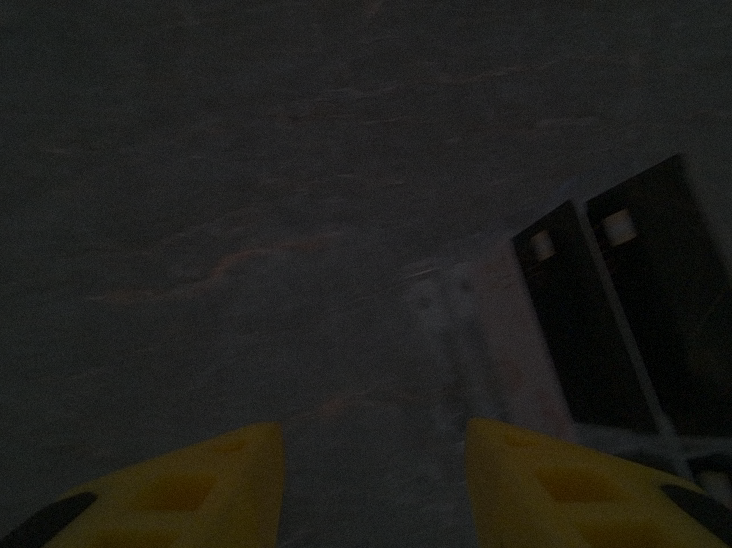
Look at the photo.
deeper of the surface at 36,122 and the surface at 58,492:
The surface at 36,122.
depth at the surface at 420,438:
9.9in.
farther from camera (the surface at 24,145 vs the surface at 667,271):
The surface at 24,145.
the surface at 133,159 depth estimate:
12.5in.
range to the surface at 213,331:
11.3in.
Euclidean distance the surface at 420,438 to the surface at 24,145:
14.2in.
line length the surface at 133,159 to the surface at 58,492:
9.0in.
